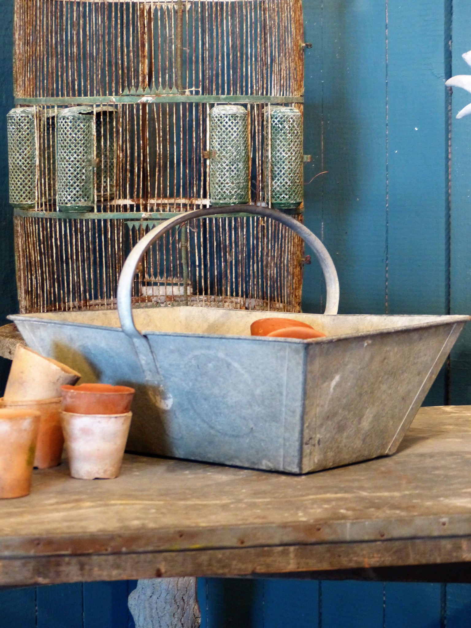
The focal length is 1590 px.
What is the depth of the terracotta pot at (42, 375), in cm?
180.7
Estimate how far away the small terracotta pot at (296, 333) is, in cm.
186.8
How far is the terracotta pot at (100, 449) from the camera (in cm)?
174.7
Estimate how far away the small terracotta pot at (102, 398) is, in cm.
173.7
